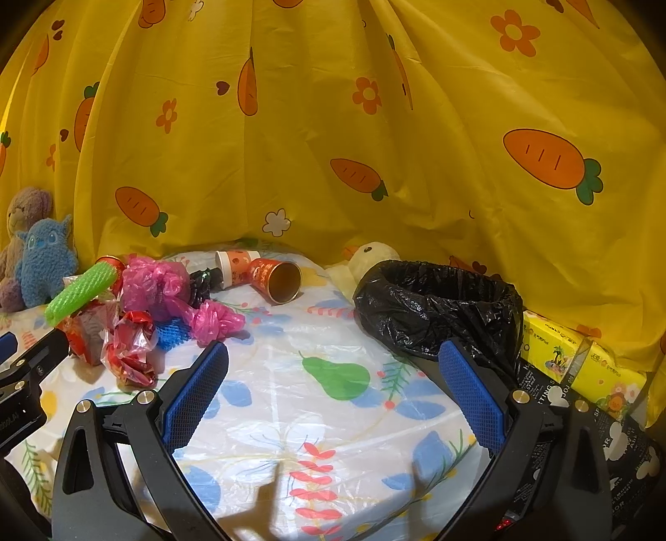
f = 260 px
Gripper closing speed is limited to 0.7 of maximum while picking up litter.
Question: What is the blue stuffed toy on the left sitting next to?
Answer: A brown and purple plush toy

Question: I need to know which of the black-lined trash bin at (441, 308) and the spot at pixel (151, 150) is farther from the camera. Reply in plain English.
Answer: The spot at pixel (151, 150), by depth.

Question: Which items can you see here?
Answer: There are plush toys, crumpled plastic bags and wrappers, paper cups, a green bumpy object, a bin with a black liner, a yellow package and gripper arms.

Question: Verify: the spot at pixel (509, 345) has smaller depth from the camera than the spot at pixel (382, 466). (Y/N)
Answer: N.

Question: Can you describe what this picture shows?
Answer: Robot grippers with blue pads reach over a table with a patterned plastic cover, where crumpled litter lies to the left of a bin lined with a black bag, in front of a yellow carrot-print curtain.

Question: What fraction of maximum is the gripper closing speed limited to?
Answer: The gripper closing speed is limited to 0.7 of maximum.

